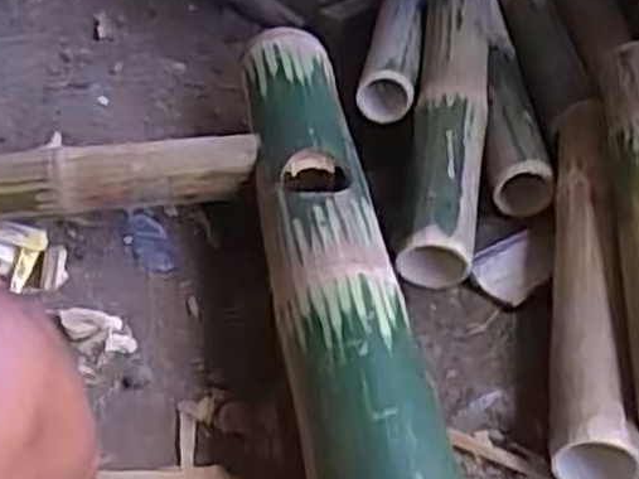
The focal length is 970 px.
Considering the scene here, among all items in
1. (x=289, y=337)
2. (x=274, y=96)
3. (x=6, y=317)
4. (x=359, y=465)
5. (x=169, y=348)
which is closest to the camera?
(x=6, y=317)

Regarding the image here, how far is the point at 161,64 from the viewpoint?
135.8cm

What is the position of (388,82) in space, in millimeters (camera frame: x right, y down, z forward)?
(80, -186, 1162)

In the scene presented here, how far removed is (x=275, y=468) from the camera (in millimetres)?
826

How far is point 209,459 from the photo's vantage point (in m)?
0.844

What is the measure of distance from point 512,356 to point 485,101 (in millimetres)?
333

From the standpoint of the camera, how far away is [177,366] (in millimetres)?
918

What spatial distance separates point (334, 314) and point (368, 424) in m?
0.108

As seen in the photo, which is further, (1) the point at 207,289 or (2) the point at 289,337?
(1) the point at 207,289

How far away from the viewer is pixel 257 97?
1101 mm

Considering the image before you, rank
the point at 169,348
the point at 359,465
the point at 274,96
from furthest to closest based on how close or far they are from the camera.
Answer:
the point at 274,96 > the point at 169,348 > the point at 359,465

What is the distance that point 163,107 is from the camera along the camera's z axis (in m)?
1.252

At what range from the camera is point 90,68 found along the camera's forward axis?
132.8 cm

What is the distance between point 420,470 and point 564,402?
0.215 m

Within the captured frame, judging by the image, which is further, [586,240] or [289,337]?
[586,240]

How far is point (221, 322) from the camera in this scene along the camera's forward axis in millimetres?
931

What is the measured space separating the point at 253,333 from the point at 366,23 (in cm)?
75.4

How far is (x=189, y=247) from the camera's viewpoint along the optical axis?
3.330ft

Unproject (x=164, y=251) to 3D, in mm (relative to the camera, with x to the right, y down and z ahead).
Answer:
(-164, 13, 1018)

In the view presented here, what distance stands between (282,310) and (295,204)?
0.442ft

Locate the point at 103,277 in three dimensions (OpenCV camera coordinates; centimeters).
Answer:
(-22.3, 4.0, 99.0)

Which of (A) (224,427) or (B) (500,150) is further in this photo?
(B) (500,150)

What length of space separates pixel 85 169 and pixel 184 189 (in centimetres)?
10.3
